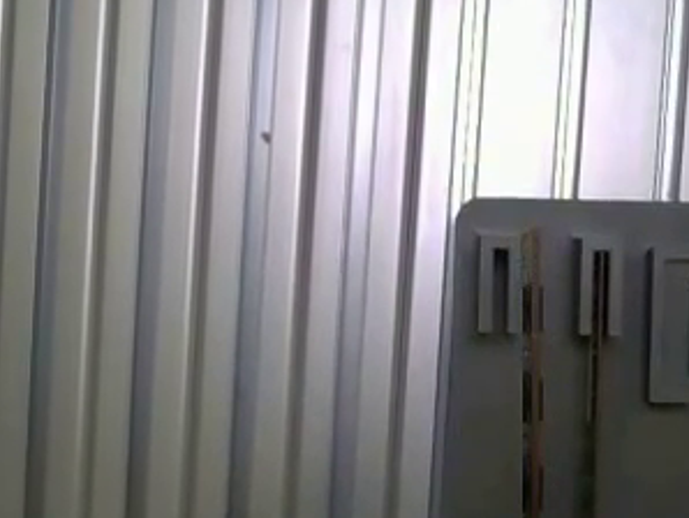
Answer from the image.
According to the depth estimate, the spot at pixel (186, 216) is 14 in from the camera.
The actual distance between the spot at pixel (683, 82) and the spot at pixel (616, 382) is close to 5 in.
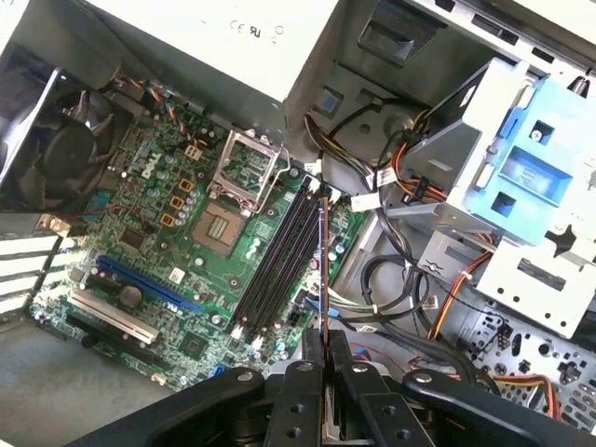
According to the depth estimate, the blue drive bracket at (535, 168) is 8 in from the camera.
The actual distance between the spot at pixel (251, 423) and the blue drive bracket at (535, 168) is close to 8 in.
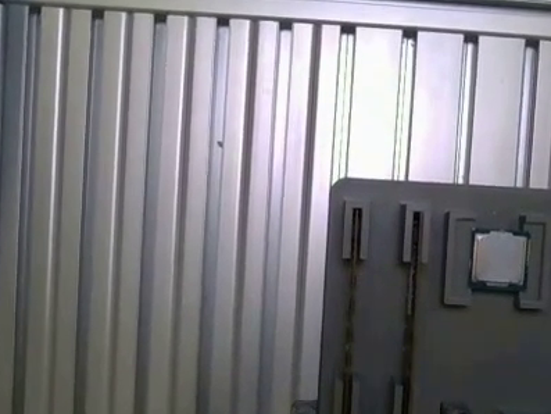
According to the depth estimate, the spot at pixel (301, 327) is 14 in from the camera.
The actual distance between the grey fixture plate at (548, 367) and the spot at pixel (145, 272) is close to 10 in.
